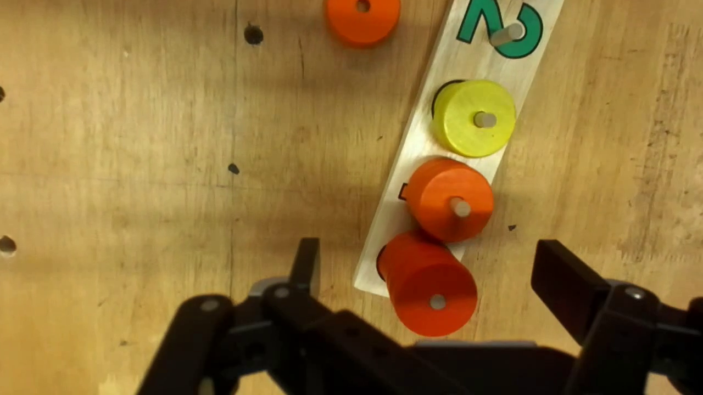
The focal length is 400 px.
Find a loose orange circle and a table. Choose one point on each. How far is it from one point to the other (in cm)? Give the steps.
Loose orange circle: at (363, 20), depth ≈ 19.8 cm
Table: at (165, 137), depth ≈ 21.3 cm
Difference across the image ≈ 11.8 cm
Depth difference = 21.3 - 19.8 = 1.5 cm
Total distance = sqrt(difference across the image^2 + depth difference^2) = sqrt(11.8^2 + 1.5^2) = 11.9 cm
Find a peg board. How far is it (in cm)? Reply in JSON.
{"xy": [403, 159], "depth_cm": 21.3}
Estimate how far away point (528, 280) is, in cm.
24.7
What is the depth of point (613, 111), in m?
0.228
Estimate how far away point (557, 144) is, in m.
0.230
